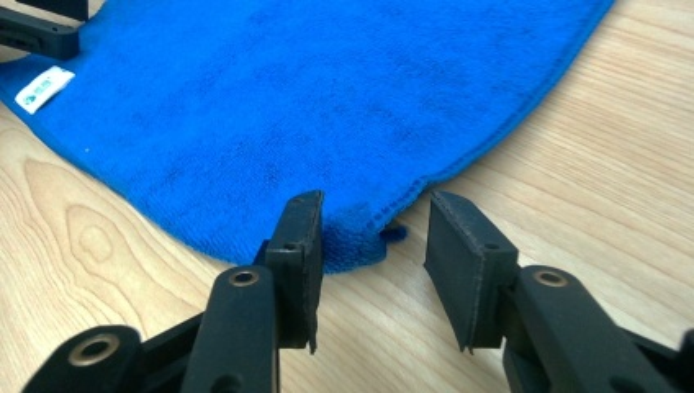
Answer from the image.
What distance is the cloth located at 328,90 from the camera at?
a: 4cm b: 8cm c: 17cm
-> c
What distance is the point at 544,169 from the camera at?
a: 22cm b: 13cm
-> b
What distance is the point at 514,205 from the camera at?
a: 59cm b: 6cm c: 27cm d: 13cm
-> d
